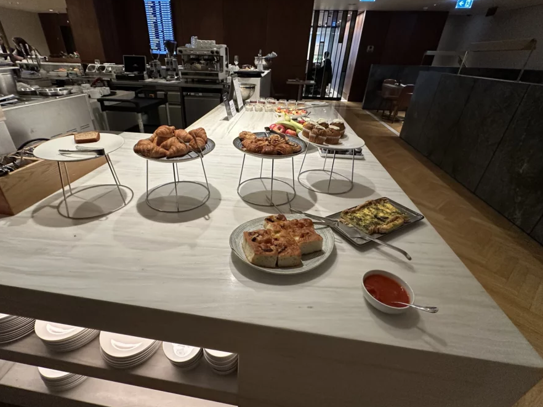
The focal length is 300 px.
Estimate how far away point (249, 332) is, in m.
0.631
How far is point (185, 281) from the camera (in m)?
0.704
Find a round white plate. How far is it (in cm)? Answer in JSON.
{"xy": [305, 260], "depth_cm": 72.6}
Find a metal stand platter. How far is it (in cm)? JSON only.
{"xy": [178, 187], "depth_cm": 107.2}
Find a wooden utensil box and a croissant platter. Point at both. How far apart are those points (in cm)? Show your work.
Wooden utensil box: pixel (19, 186), depth: about 88.6 cm
Croissant platter: pixel (172, 142), depth: about 84.0 cm
Difference in the image plane: about 47.2 cm
Depth difference = 88.6 - 84.0 = 4.6 cm
Total distance = sqrt(difference in the image plane^2 + depth difference^2) = sqrt(47.2^2 + 4.6^2) = 47.4 cm
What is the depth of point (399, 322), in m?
0.626
